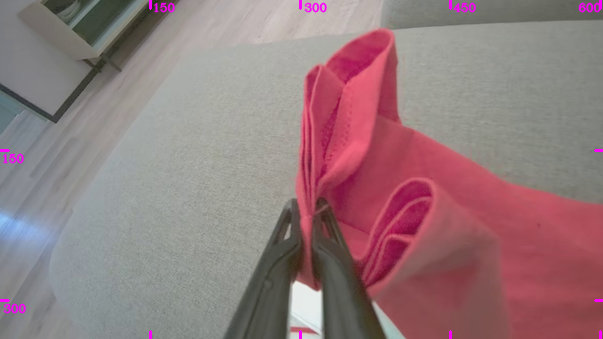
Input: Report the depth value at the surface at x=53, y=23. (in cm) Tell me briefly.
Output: Its depth is about 143.6 cm.
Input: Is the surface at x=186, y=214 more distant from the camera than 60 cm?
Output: no
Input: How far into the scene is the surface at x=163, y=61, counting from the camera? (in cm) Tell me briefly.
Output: Maybe 150.4 cm.
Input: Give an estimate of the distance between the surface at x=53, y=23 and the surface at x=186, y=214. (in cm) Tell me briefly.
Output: Best guess: 194.2 cm.
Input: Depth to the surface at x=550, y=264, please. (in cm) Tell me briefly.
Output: It's roughly 12.4 cm from the lens.
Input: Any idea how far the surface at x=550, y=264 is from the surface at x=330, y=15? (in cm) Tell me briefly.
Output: Best guess: 116.1 cm.
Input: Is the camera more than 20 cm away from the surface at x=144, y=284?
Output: yes
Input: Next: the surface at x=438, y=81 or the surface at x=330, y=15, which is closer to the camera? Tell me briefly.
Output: That would be the surface at x=438, y=81.
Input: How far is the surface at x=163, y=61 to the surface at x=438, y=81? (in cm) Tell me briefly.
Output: They're about 165.8 cm apart.
